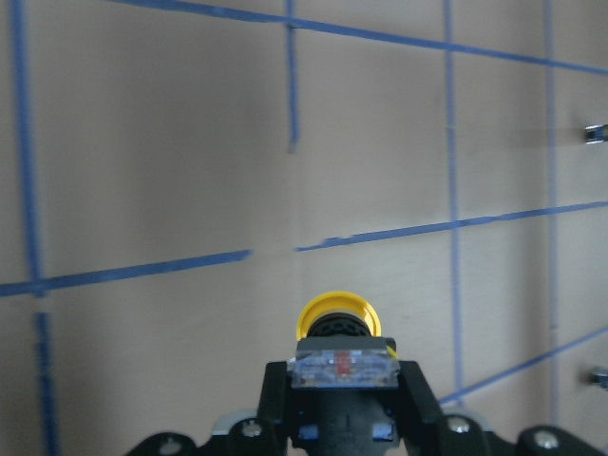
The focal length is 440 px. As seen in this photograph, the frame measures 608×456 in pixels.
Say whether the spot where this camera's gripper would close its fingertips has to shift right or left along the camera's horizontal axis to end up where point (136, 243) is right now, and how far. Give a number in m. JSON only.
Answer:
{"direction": "left", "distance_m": 0.172}

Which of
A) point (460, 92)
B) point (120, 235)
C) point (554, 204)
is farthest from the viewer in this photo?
point (554, 204)

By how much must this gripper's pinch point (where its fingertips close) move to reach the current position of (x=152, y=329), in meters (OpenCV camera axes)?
(-0.161, 0.039, 0.261)

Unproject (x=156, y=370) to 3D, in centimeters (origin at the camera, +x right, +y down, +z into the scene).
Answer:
(-14.7, 13.9, 42.6)

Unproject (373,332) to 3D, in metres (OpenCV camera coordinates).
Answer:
(0.031, 0.050, 0.209)

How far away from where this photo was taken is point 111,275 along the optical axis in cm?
39.7

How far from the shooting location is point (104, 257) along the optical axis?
0.394 metres

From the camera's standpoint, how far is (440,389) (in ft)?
2.186

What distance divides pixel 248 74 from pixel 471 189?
0.400m

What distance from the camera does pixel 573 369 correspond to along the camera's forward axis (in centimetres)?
87.6

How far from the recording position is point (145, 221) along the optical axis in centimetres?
41.5

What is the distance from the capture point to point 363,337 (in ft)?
0.538

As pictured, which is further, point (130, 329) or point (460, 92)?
point (460, 92)

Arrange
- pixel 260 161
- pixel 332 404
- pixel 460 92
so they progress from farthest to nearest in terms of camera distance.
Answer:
pixel 460 92 → pixel 260 161 → pixel 332 404

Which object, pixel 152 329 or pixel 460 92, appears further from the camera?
pixel 460 92

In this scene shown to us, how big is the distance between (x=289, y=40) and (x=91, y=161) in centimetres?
25.9

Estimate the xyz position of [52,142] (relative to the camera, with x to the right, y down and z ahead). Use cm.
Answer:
(-21.4, -7.1, 36.7)

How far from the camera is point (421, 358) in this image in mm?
651

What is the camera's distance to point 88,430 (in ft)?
1.282

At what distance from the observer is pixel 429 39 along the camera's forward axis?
2.053ft

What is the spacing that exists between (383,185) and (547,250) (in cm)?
40.0

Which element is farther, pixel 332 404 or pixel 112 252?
pixel 112 252

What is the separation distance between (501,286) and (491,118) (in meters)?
0.278

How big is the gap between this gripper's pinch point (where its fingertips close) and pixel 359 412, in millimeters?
23

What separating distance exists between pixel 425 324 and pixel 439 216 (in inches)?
6.45

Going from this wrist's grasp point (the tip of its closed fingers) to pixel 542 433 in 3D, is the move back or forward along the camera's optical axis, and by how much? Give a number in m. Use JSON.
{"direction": "back", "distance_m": 0.055}
